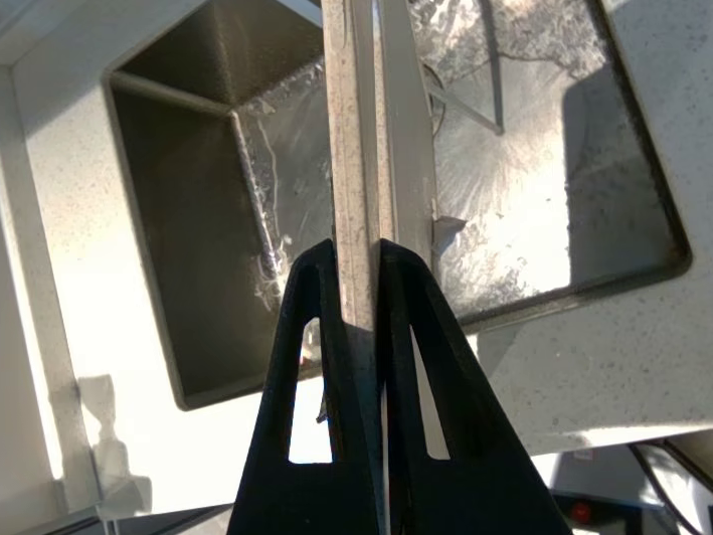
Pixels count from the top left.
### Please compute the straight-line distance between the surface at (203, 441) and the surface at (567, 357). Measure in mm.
roughly 401 millimetres

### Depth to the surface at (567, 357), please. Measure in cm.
roughly 47.1 centimetres

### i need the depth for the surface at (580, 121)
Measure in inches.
roughly 26.7 inches

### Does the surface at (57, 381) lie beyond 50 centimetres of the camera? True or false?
true

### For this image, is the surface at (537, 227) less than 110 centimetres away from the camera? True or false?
true

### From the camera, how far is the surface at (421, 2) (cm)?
roughly 76.7 centimetres

